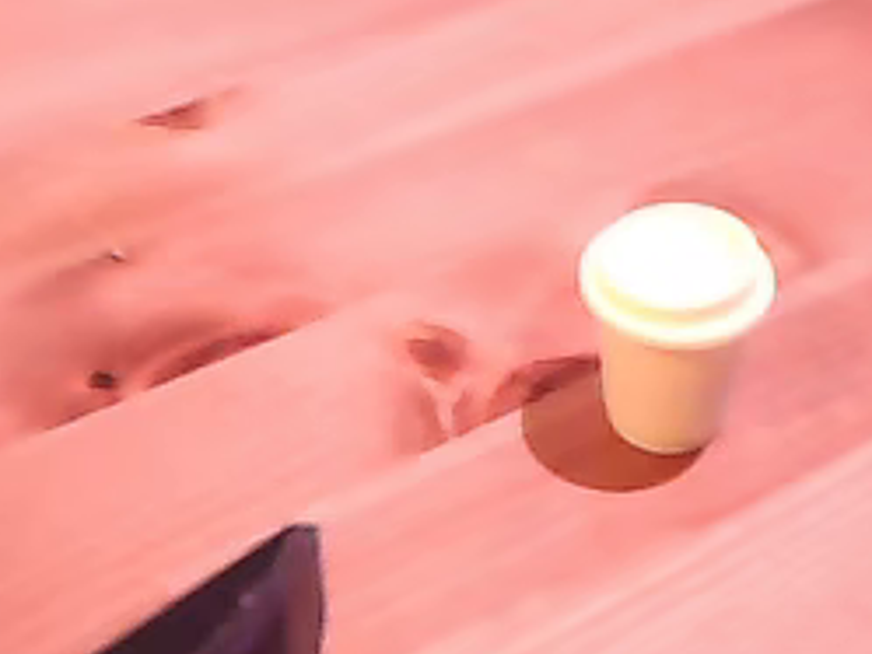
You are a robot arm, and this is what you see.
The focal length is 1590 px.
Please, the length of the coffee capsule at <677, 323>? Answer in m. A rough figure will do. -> 0.05 m
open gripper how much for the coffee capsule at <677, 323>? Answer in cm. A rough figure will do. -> 3 cm
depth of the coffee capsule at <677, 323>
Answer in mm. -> 292 mm
